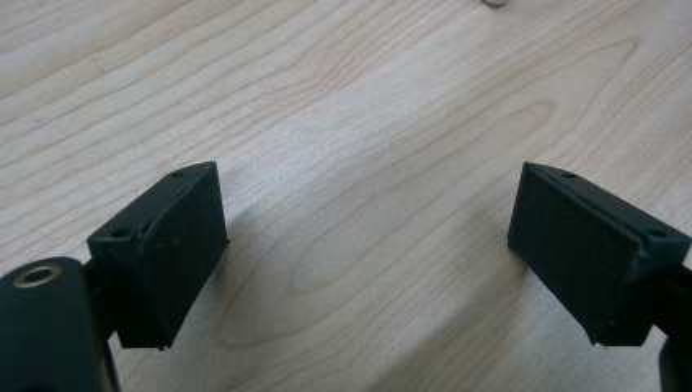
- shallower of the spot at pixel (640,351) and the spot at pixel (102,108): The spot at pixel (640,351).
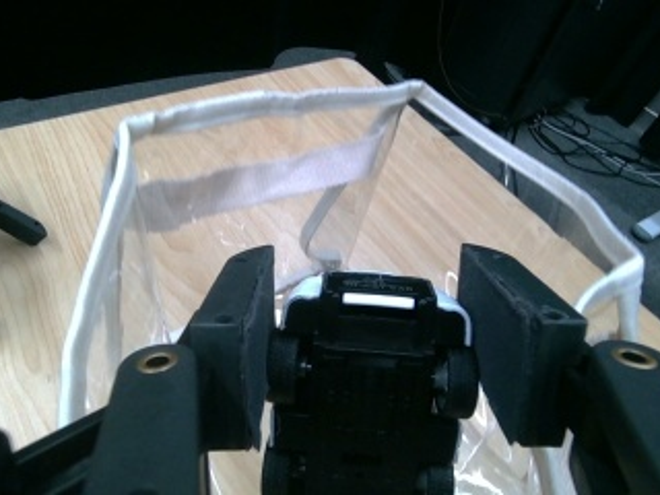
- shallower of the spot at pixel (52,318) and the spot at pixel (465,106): The spot at pixel (52,318).
